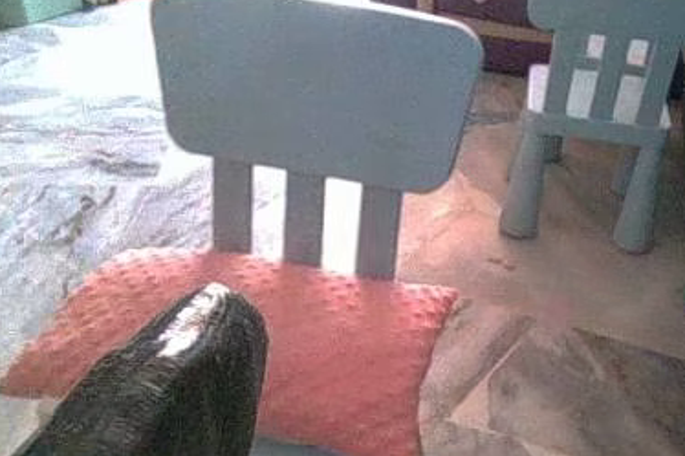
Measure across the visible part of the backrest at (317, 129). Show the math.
Real span: about 34.1 cm
Opposite edges: (165, 103), (455, 154)
Span in the image = sqrt((455 - 165)^2 + (154 - 103)^2) = 294 px
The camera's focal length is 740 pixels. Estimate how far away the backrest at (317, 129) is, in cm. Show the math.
Depth = focal length * real span / span in the image = 740 * 34.1 / 294 = 85.8 cm
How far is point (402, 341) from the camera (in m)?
0.775
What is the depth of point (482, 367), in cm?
128.6
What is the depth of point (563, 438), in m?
1.174
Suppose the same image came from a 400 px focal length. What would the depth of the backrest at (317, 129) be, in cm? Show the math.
Depth = focal length * real span / span in the image = 400 * 34.1 / 294 = 46.4 cm
